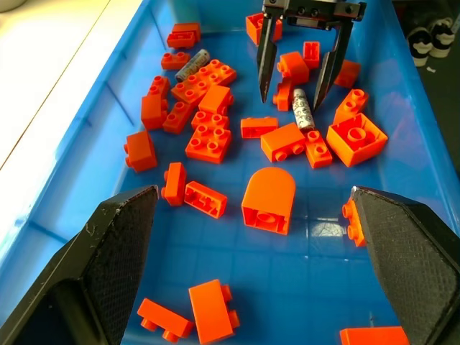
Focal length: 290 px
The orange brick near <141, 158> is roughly 0.021 m across.
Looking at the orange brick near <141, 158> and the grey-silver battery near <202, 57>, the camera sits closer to the orange brick.
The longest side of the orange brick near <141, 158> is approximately 0.031 m.
